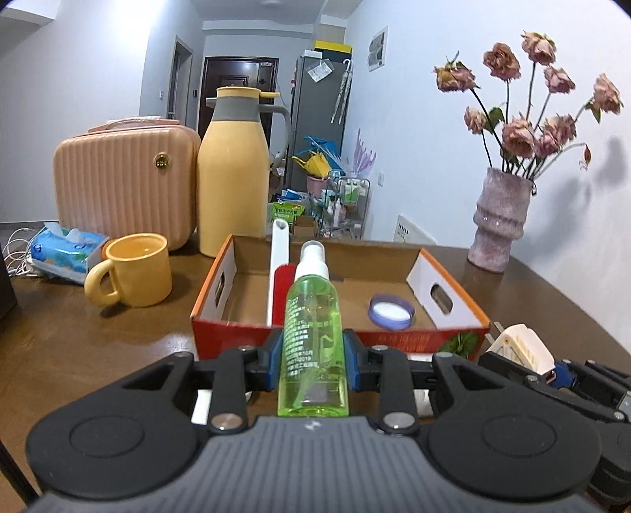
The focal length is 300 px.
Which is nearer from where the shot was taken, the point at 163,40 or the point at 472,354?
the point at 472,354

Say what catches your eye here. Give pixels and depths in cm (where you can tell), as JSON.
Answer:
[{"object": "yellow thermos jug", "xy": [234, 189], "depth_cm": 48.9}, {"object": "red cardboard box", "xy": [376, 340]}, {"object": "tissue pack", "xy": [65, 250], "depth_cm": 35.1}, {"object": "green spray bottle", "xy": [313, 335], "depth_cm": 13.2}, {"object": "pink ribbed case", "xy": [126, 189], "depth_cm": 44.0}, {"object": "charger", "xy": [520, 349], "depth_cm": 14.7}]

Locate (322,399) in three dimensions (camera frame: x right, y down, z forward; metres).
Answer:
(0.003, 0.054, 0.109)

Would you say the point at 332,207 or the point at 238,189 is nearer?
the point at 238,189

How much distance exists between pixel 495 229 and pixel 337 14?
362.7 cm

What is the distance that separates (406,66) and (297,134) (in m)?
1.573

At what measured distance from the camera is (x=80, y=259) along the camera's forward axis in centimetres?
36.3

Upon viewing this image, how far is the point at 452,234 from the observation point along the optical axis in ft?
3.793

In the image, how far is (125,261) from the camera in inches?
12.94

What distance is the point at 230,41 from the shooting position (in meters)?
3.519

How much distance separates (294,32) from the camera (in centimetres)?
353.7

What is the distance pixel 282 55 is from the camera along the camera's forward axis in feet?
12.354

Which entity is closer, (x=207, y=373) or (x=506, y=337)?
(x=207, y=373)

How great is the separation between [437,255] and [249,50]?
4.641 metres

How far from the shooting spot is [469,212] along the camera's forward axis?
104.1 centimetres

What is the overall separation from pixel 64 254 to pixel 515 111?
1226 millimetres

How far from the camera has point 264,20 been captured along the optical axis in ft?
10.628

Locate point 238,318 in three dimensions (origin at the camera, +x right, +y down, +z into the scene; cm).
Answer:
(-10.1, 7.3, 37.8)
